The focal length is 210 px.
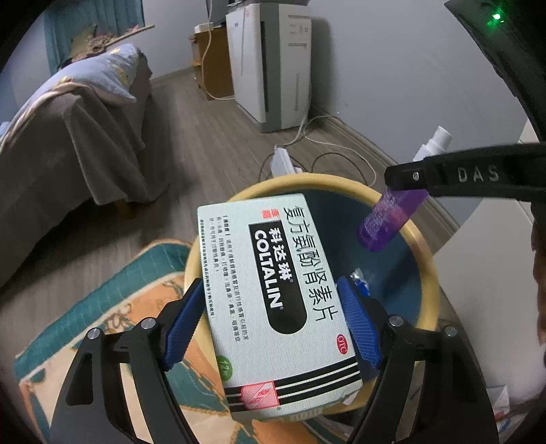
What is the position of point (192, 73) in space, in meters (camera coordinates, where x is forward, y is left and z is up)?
(1.944, 0.986, 1.857)

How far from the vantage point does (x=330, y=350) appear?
3.53 inches

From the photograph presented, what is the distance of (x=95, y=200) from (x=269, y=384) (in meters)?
0.568

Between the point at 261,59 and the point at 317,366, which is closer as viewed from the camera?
the point at 317,366

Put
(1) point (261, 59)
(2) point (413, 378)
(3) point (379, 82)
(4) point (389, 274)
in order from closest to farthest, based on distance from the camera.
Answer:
(4) point (389, 274)
(2) point (413, 378)
(3) point (379, 82)
(1) point (261, 59)

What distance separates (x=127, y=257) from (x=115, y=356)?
0.576m

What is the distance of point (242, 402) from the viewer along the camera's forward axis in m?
0.074

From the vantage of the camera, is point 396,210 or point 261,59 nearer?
point 396,210

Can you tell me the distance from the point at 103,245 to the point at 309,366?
72.3 centimetres

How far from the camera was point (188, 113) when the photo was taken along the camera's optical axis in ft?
3.503

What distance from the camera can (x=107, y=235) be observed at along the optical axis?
545 mm

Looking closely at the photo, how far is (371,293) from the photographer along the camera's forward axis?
0.953 feet

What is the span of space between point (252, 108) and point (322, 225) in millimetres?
759

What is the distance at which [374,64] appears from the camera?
472 mm

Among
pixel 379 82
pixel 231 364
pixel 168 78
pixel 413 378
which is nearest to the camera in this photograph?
pixel 231 364

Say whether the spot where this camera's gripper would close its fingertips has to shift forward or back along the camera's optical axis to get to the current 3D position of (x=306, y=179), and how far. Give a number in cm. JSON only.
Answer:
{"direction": "forward", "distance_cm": 12.7}

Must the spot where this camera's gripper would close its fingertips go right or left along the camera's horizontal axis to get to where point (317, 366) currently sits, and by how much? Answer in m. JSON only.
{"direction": "right", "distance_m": 0.022}

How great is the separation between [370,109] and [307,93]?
304mm

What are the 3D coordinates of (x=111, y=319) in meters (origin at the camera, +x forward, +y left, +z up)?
(0.172, 0.188, -0.109)

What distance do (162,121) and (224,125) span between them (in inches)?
19.25

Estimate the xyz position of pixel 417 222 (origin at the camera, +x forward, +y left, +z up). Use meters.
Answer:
(0.544, -0.448, 0.009)

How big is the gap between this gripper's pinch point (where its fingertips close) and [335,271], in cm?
27.0

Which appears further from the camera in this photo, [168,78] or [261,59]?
[168,78]

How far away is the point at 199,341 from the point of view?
0.482ft

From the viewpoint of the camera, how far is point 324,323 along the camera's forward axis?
3.84 inches

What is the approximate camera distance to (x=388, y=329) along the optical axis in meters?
0.066

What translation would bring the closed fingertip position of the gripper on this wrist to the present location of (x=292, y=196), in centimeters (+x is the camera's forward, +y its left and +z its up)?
(0.7, -1.3, 5.4)
